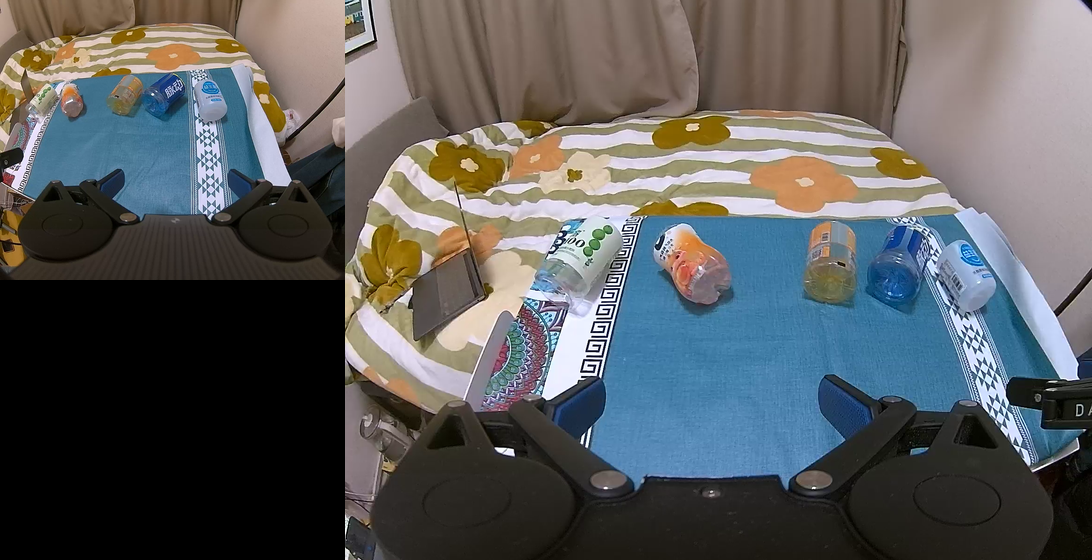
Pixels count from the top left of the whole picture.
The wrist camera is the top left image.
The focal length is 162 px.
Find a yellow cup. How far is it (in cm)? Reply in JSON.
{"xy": [126, 97], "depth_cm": 32.3}
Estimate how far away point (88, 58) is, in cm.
88.5
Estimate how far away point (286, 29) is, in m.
0.580
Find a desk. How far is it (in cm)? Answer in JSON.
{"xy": [151, 150], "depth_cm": 31.0}
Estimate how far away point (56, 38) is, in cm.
105.7
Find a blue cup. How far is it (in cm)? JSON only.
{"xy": [164, 96], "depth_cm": 31.6}
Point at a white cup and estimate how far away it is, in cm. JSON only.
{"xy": [210, 100], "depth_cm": 30.2}
